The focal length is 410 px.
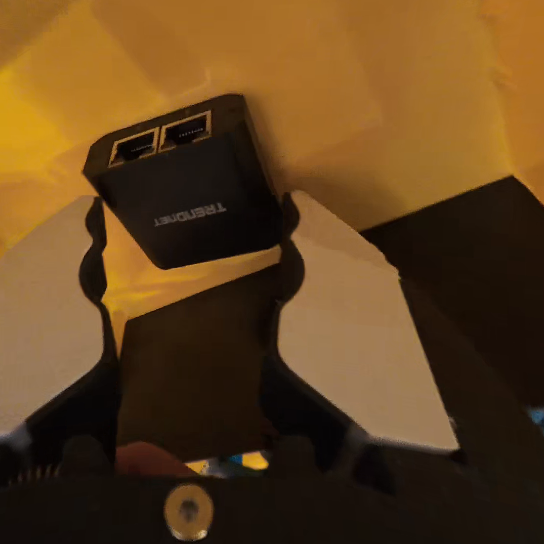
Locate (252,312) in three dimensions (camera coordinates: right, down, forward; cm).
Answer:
(-1.1, 1.6, 18.0)

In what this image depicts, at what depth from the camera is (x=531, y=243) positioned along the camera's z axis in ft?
0.478

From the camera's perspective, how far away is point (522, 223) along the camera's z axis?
15.0 centimetres

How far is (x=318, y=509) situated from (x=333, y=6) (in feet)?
0.357

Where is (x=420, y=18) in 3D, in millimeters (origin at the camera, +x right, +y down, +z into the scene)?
(37, -67, 110)

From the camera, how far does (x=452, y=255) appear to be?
154mm

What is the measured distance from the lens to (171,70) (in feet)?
0.357

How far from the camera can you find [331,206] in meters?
0.163

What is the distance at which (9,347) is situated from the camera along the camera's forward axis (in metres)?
0.068

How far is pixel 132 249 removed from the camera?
17.1 cm

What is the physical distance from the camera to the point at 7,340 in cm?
6.9

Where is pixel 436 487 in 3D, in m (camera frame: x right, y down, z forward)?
(0.021, 0.028, 0.064)

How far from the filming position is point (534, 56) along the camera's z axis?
0.104m
